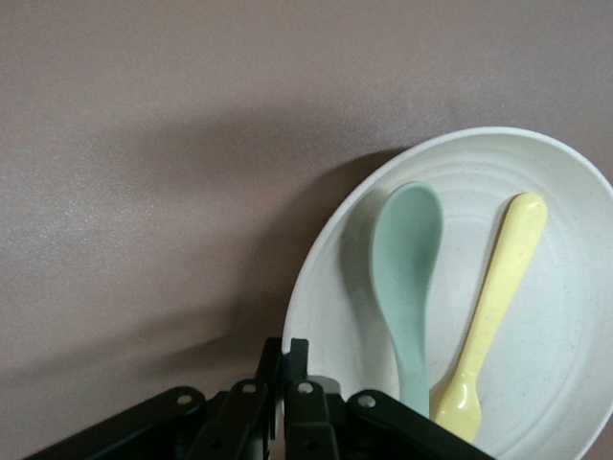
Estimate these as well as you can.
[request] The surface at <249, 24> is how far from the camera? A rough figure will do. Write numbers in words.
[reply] six inches
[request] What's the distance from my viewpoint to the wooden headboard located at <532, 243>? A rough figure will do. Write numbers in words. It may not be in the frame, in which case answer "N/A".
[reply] N/A
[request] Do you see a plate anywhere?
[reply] yep
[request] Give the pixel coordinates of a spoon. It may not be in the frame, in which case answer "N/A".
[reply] <407, 278>
